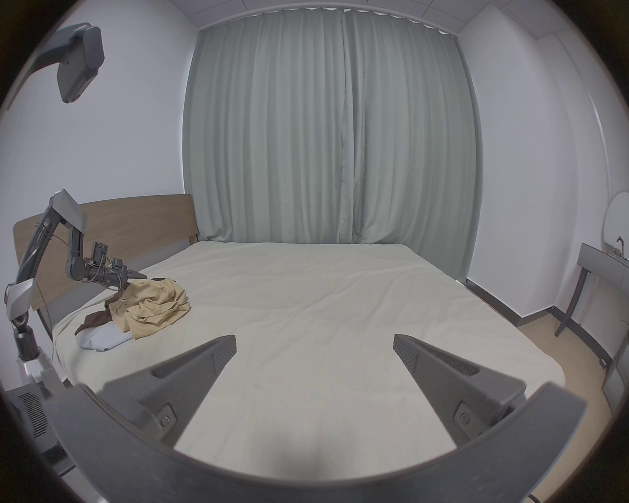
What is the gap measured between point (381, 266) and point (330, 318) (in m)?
0.57

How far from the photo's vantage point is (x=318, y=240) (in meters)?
1.53

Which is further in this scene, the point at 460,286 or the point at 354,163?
the point at 354,163

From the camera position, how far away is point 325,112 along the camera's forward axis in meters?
1.14

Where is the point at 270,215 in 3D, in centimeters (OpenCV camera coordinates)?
(-38.3, -32.7, 146.9)

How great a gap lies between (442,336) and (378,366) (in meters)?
0.24

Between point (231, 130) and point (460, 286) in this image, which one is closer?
point (460, 286)

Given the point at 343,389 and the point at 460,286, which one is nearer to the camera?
the point at 343,389

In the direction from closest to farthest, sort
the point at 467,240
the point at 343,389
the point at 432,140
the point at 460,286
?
the point at 343,389 → the point at 460,286 → the point at 432,140 → the point at 467,240

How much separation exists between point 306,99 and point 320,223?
1.08m

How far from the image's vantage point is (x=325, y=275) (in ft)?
2.80

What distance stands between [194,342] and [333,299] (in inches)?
19.66

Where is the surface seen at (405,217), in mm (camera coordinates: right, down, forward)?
(792, -297, 1353)

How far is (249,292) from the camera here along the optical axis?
68.7 centimetres

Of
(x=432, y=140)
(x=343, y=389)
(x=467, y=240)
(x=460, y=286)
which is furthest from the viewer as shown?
(x=467, y=240)

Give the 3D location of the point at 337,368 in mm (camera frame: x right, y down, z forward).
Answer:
(55, 276, 355)

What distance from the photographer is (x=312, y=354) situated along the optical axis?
0.40 m

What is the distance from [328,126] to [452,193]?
120.6 cm

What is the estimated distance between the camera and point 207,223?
1436 millimetres

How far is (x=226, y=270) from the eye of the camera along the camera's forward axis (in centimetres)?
90.1

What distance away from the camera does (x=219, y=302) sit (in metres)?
0.61

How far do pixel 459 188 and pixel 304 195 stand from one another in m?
1.38

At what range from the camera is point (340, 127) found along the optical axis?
1.18 meters
